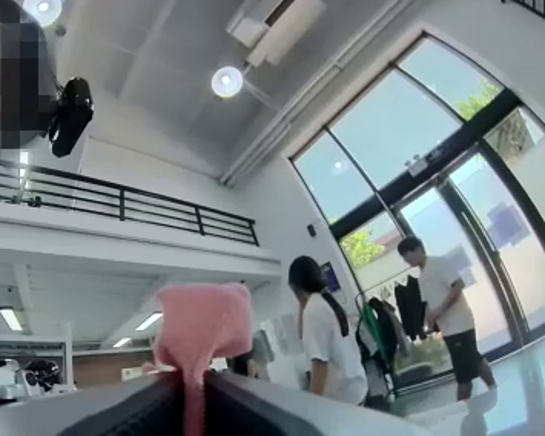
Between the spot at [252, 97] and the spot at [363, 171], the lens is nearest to the spot at [363, 171].
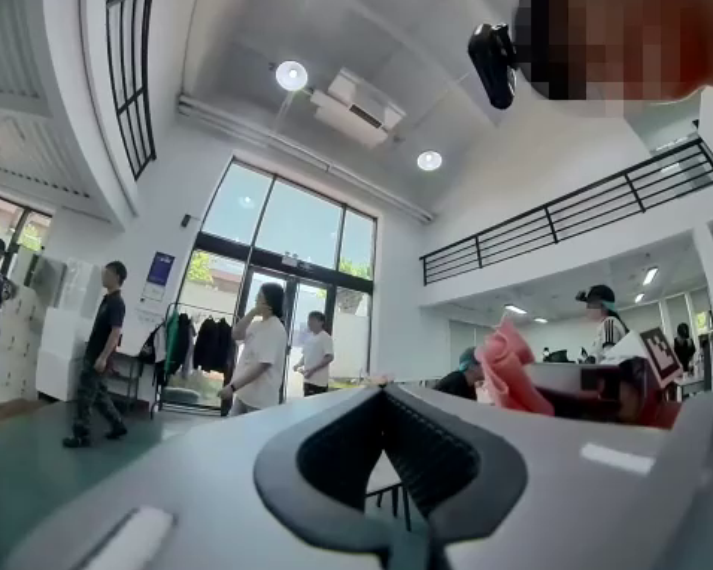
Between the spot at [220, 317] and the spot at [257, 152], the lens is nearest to the spot at [220, 317].
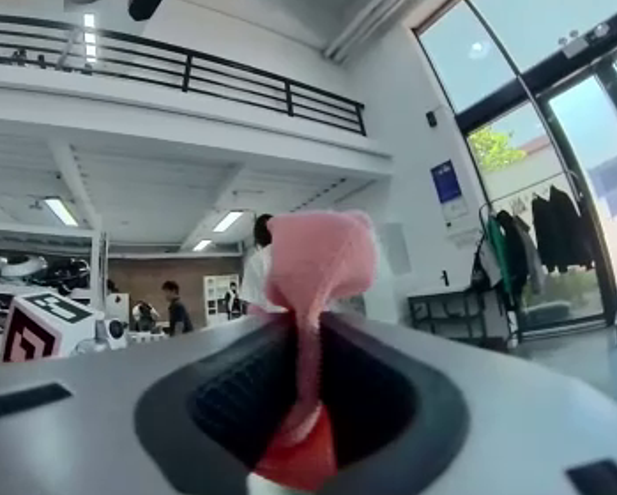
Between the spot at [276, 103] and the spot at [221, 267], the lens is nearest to the spot at [276, 103].
